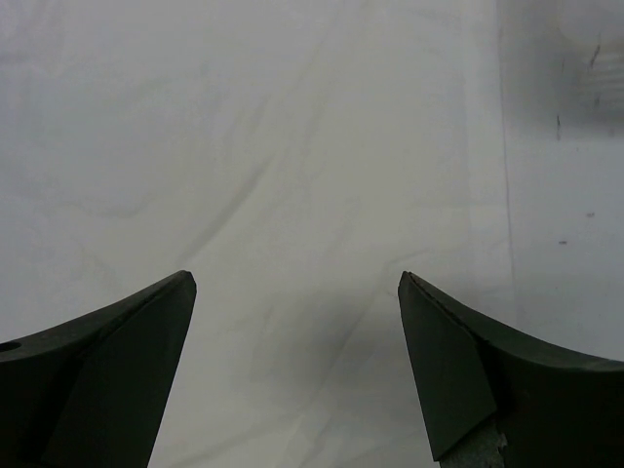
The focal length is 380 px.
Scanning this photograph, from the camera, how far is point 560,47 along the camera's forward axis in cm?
22.5

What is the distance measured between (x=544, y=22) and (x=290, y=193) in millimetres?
187

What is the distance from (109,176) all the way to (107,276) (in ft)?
0.249

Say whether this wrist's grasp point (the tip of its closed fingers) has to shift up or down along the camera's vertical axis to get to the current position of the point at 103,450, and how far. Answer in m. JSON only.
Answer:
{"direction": "down", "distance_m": 0.032}

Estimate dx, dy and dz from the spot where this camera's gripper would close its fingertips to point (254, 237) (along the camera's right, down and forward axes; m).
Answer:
(-0.034, -0.018, 0.117)

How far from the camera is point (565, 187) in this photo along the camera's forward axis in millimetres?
226

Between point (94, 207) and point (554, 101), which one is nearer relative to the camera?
point (554, 101)

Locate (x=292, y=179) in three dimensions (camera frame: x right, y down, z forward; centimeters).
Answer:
(-1.4, -4.1, 26.1)

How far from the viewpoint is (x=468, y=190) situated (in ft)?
0.780

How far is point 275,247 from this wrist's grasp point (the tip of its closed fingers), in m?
0.117

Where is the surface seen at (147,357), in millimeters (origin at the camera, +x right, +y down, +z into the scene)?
(-47, 33, 108)

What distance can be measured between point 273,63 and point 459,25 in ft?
0.402

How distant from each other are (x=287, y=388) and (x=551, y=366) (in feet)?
0.733

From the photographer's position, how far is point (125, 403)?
0.314 ft

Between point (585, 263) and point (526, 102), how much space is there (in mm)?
103

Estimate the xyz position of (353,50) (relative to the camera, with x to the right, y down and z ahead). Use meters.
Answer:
(0.027, -0.125, 0.251)

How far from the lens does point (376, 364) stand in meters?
0.249

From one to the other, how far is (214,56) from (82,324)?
0.235m

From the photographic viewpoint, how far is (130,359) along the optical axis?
0.098 meters

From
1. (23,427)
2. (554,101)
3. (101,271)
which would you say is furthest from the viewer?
(101,271)

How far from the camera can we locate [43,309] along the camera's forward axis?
0.993 feet

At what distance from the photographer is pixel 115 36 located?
0.287 metres

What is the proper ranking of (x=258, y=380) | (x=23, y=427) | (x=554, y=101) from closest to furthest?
(x=23, y=427)
(x=554, y=101)
(x=258, y=380)

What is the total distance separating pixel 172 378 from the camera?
0.421 ft

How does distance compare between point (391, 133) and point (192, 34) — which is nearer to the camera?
point (391, 133)

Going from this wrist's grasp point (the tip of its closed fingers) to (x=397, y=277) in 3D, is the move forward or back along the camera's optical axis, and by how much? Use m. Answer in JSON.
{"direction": "forward", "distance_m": 0.098}
